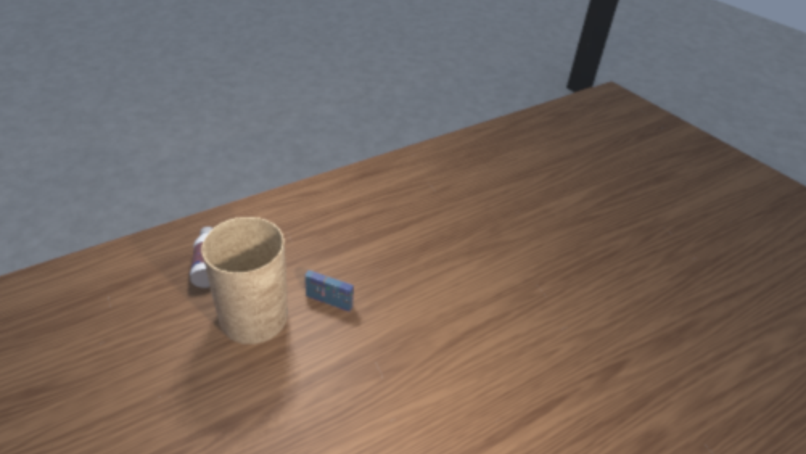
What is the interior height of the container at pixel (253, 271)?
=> 17.4 cm
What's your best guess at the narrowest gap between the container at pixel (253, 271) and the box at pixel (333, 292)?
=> 3.8 cm
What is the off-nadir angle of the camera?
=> 48 degrees
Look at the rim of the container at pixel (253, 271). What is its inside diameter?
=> 12.5 cm
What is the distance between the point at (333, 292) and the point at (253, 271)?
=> 20.0 cm
